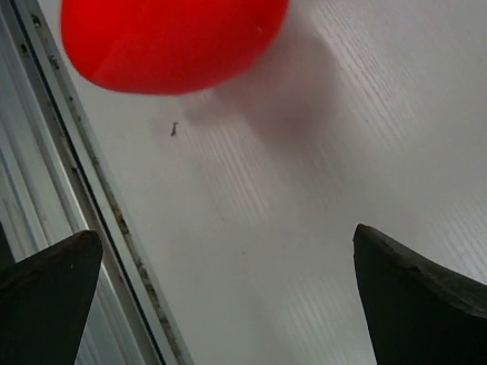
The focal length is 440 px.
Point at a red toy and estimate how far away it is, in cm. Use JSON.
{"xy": [161, 19], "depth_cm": 18.6}
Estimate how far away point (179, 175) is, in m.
0.357
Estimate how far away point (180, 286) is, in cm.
35.0
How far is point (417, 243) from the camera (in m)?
0.290
